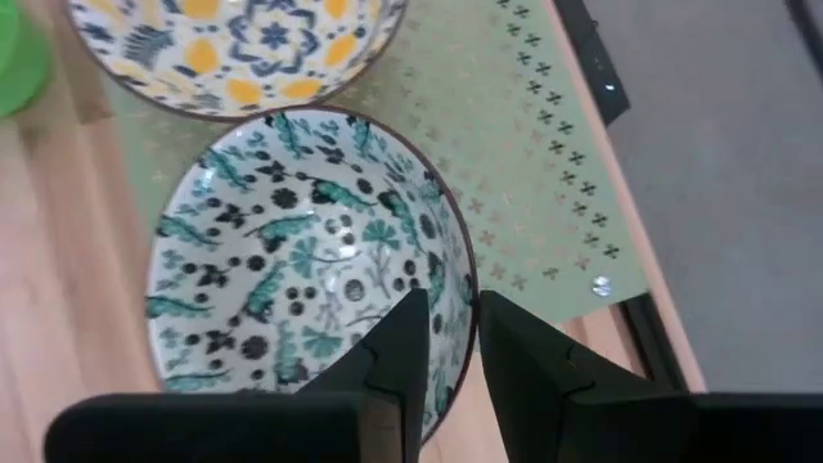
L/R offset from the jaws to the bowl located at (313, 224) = 5.4 centimeters to the left
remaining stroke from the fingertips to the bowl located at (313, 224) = 7.3 centimeters
